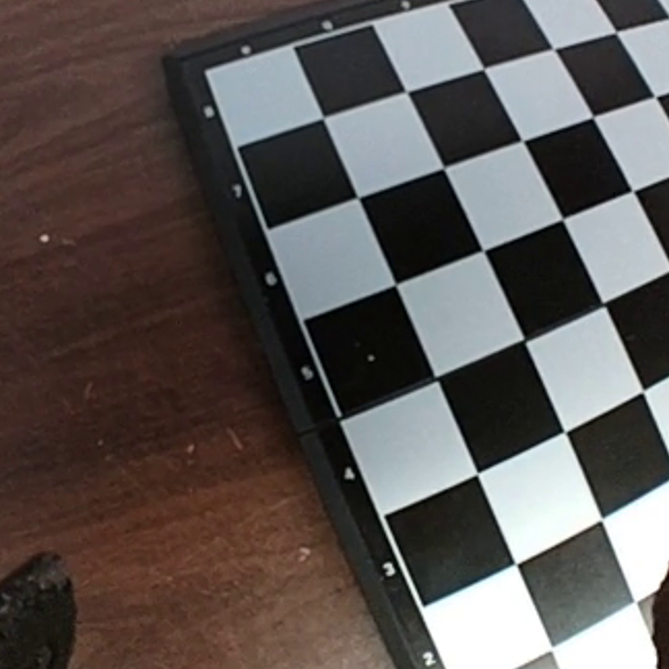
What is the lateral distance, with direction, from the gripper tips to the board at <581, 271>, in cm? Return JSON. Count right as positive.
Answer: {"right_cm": 7.2}
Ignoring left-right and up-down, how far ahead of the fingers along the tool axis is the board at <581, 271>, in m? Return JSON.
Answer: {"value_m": 0.140}
